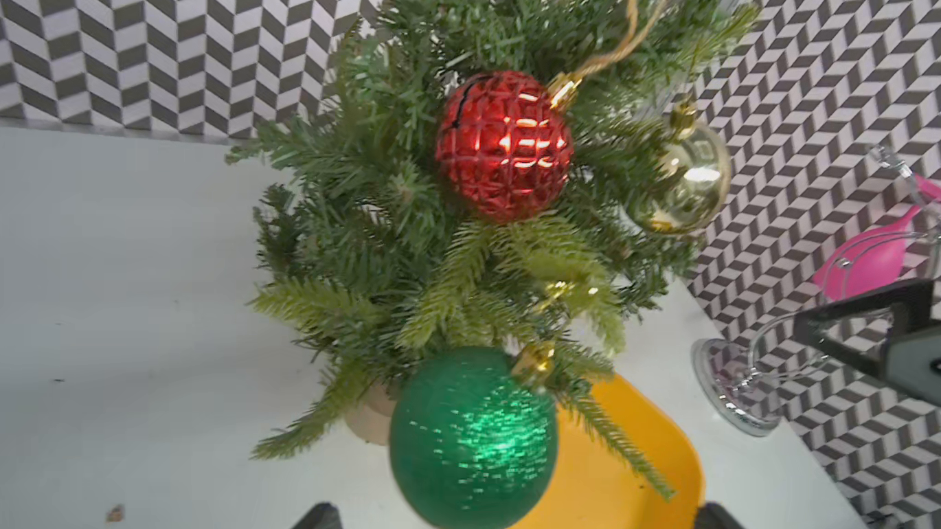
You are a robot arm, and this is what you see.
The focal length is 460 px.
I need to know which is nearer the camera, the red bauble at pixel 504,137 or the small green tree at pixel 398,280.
the red bauble

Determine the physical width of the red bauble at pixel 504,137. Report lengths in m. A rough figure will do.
~0.05 m

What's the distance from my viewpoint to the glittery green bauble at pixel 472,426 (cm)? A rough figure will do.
~15 cm

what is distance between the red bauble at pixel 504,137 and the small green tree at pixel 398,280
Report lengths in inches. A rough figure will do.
~3 in

